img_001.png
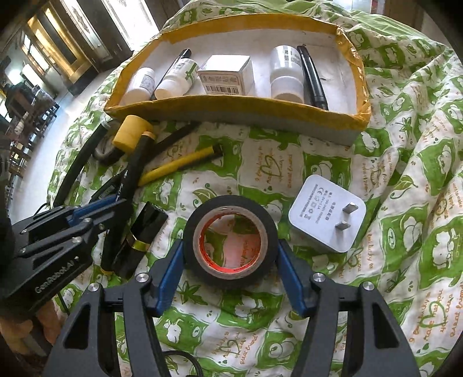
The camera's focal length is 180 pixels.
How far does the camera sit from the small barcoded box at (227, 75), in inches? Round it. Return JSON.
{"result_in": 5}
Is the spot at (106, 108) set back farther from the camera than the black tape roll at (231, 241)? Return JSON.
{"result": true}
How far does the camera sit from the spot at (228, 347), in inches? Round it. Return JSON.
{"result_in": 4}
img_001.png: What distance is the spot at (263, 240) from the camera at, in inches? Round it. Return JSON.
{"result_in": 4}
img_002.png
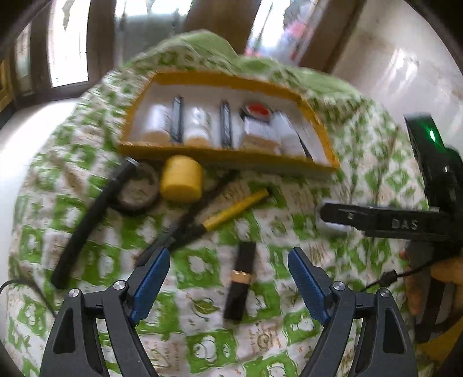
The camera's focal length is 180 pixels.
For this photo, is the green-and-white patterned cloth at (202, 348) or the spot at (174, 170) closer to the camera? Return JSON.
{"result": "green-and-white patterned cloth at (202, 348)"}
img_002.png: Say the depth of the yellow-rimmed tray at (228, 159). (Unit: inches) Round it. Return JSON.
{"result_in": 7}
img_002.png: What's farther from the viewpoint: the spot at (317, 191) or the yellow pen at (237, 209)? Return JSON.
{"result": "spot at (317, 191)"}
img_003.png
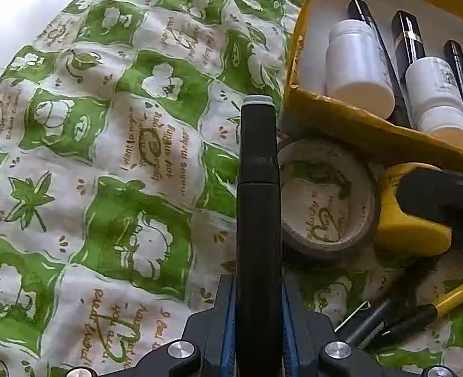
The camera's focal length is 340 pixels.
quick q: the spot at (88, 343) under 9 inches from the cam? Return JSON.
{"result": true}
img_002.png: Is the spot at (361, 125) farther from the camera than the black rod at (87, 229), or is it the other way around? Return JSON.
{"result": "spot at (361, 125)"}
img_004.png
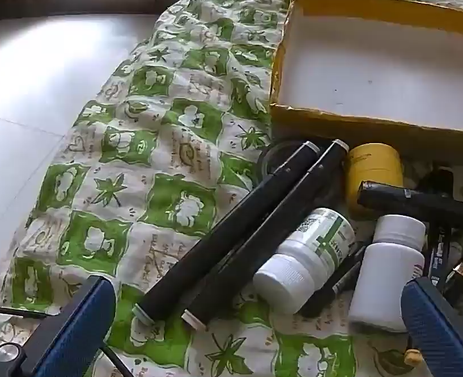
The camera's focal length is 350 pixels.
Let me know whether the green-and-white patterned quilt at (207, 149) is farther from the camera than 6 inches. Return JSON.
{"result": true}
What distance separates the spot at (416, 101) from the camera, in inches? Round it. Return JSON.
{"result_in": 11}
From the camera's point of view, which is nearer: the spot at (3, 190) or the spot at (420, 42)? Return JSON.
{"result": "spot at (420, 42)"}
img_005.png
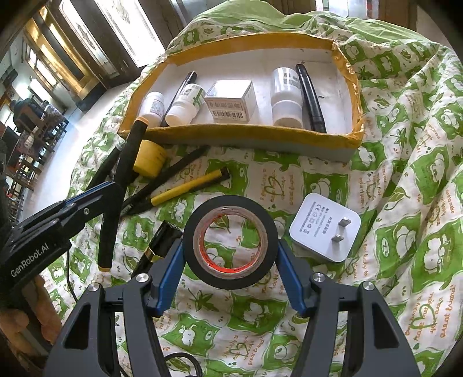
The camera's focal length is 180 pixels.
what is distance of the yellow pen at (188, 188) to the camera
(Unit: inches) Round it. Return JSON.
{"result_in": 7}
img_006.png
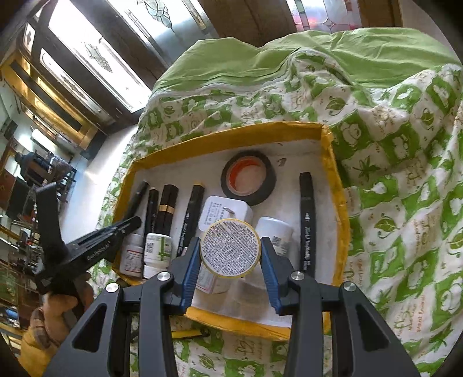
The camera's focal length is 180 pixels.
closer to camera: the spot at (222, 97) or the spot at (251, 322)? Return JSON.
{"result": "spot at (251, 322)"}
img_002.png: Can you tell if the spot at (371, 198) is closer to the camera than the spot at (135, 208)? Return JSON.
{"result": false}
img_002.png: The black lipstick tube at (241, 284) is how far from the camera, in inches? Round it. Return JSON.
{"result_in": 5}
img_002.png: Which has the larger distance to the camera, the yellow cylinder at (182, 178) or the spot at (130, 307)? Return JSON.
{"result": "yellow cylinder at (182, 178)"}
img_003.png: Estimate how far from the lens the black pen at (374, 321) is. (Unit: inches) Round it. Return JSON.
{"result_in": 5}
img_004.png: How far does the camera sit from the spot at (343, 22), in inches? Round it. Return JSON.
{"result_in": 13}
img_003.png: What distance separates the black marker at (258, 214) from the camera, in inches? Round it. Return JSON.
{"result_in": 4}
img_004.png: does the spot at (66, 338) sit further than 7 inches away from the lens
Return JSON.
{"result": false}
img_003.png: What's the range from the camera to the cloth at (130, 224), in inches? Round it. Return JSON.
{"result_in": 5}
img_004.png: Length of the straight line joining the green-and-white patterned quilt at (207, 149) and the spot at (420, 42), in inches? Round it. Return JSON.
{"result_in": 11}
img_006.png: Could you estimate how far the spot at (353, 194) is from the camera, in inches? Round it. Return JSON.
{"result_in": 5}
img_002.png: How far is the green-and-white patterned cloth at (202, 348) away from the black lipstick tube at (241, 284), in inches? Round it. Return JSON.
{"result_in": 3}
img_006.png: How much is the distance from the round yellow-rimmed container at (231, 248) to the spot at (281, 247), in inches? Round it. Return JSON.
{"result_in": 2}
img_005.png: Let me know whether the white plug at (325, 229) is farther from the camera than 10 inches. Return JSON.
{"result": false}
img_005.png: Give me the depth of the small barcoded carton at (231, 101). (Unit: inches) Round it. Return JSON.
{"result_in": 6}
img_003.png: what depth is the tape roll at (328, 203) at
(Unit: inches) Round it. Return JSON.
{"result_in": 6}
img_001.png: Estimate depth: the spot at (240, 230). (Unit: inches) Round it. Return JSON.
{"result_in": 5}
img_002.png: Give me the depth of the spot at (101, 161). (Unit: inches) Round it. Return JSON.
{"result_in": 6}
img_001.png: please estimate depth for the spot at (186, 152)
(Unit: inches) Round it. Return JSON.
{"result_in": 6}
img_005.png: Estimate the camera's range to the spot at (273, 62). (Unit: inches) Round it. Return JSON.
{"result_in": 8}
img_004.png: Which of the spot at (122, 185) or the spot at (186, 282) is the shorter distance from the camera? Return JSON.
{"result": "spot at (186, 282)"}
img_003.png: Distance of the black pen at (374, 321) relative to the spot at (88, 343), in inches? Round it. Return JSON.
{"result_in": 5}
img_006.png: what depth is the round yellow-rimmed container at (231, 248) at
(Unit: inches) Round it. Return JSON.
{"result_in": 4}
